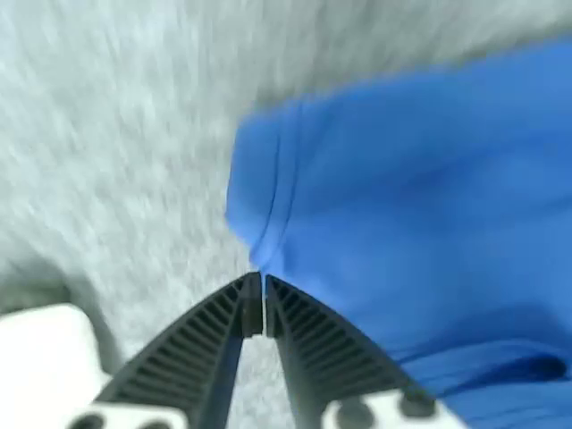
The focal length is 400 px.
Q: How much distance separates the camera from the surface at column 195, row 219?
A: 181 mm
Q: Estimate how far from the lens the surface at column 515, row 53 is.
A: 158 mm
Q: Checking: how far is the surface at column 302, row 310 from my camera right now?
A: 112 mm
